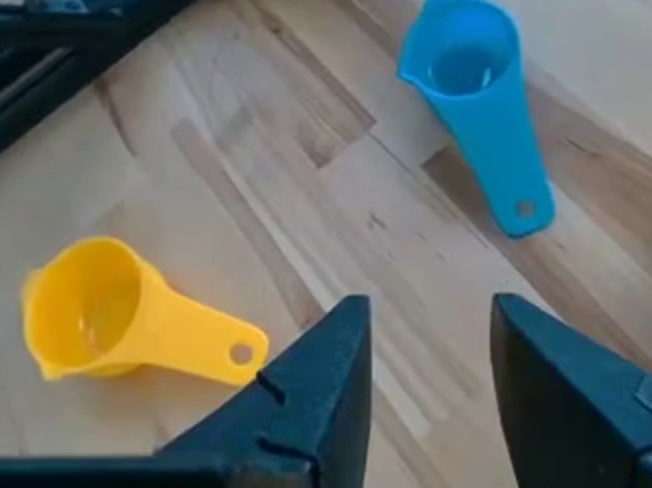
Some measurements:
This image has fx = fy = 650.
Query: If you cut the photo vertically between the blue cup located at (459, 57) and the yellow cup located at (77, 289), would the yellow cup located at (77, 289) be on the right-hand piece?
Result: no
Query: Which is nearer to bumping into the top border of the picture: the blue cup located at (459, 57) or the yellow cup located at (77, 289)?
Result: the blue cup
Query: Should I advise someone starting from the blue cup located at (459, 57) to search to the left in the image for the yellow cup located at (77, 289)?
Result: yes
